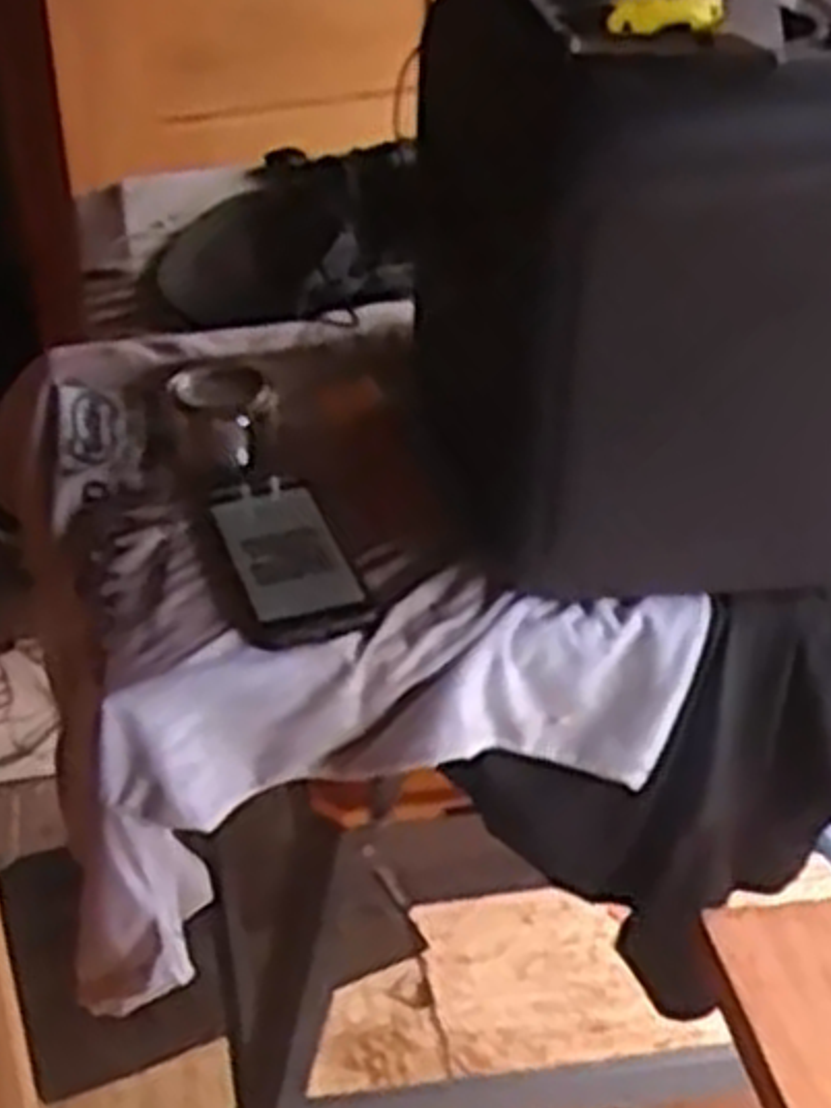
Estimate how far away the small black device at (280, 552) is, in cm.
98.3
